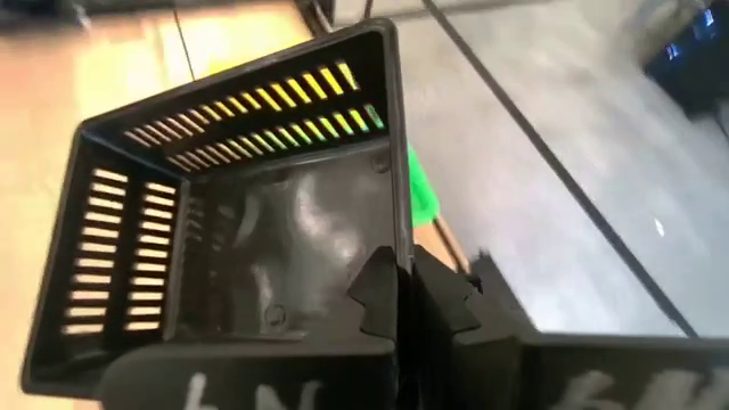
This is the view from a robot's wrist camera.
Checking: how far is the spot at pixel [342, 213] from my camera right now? 0.171 meters
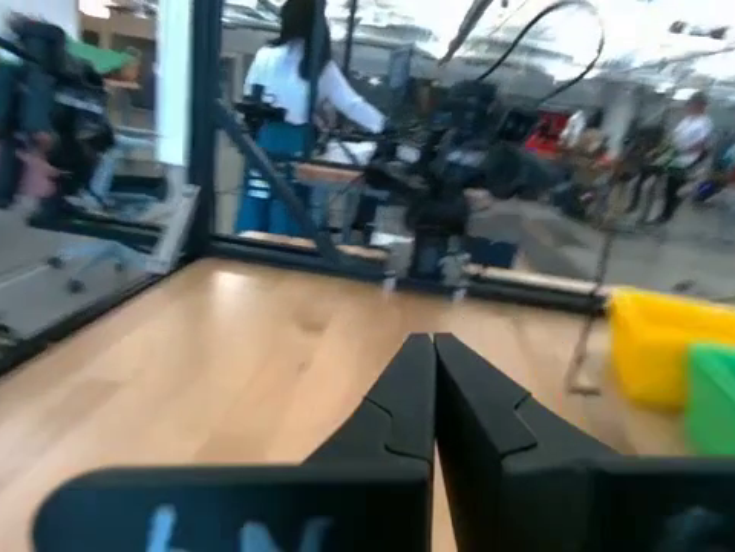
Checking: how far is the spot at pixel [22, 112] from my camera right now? 0.748 meters
